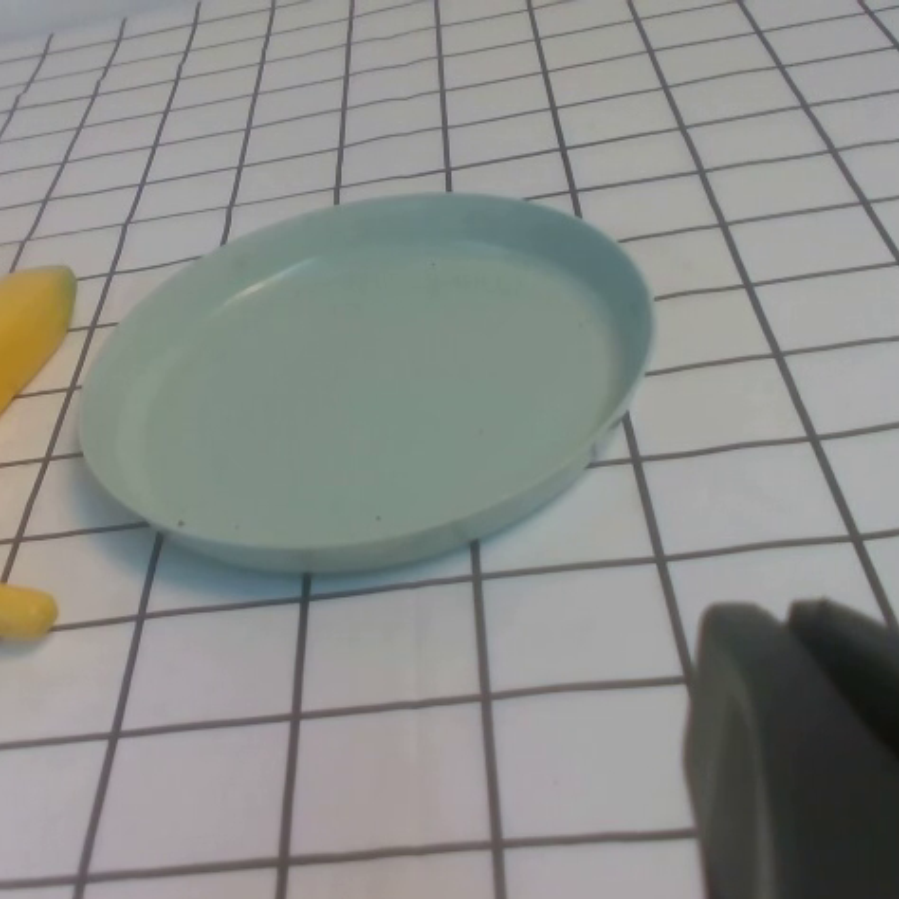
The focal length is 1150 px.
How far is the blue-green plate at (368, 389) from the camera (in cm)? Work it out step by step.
Physical size: about 19.5 cm
Opposite edges: (84, 456), (653, 313)
Size in the image = sqrt((653 - 84)^2 + (456 - 313)^2) = 587 px
Distance = focal length * physical size / size in the image = 1150 * 19.5 / 587 = 38.2 cm
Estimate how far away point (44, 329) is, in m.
0.459
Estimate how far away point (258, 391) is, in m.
0.416
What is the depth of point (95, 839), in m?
0.292
